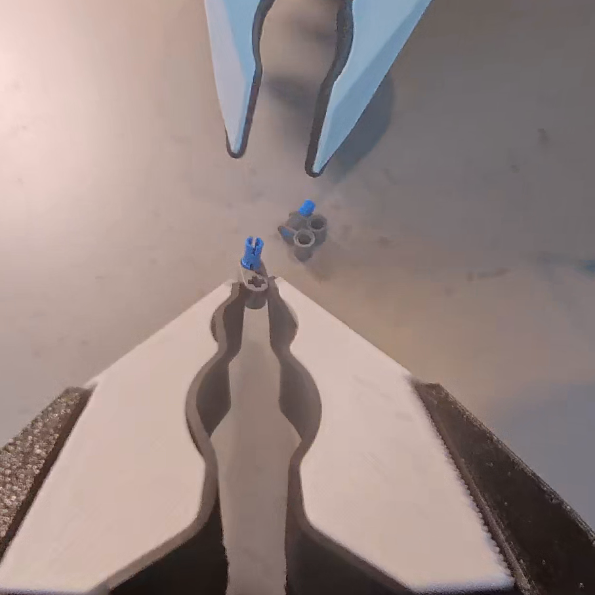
Operator: whether pixel x=24, y=338 is farther from the viewer than pixel x=7, y=33
Return a boolean.
Robot: False
Operator: 300 millimetres: is pixel x=41, y=257 farther than that from the camera? Return a boolean.
Robot: False
Operator: From the viewpoint of this shot, is pixel x=590, y=108 under 100 millimetres away? Return a boolean.
Robot: False
